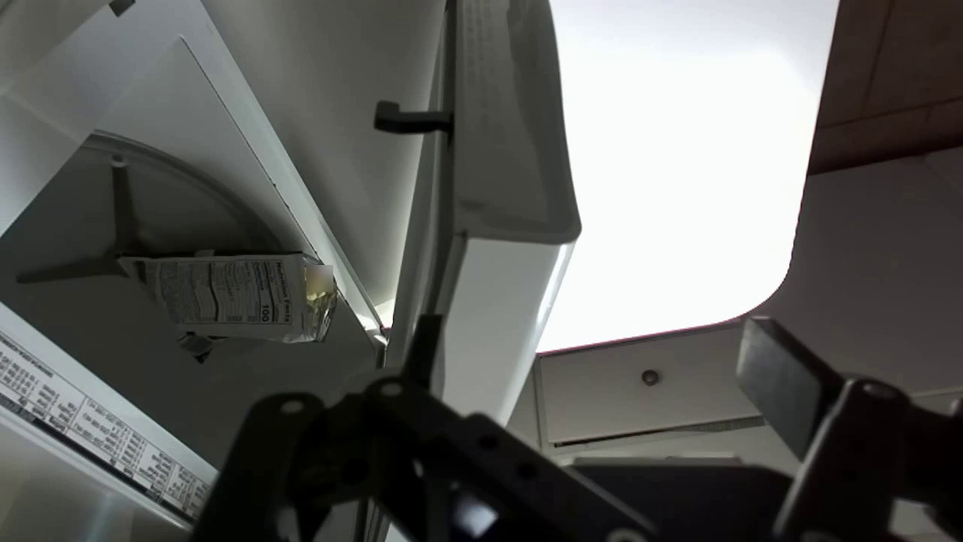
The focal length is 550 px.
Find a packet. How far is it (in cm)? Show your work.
Pixel: (226, 293)
Endpoints: (159, 306), (335, 300)
Apparent size = sqrt((335 - 159)**2 + (306 - 300)**2) = 176 px
True size ~ 14.8 cm
Depth = focal length * true size / apparent size = 550 * 14.8 / 176 = 46.2 cm
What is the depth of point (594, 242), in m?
0.56
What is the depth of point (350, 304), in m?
0.55
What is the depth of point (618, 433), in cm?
120.8
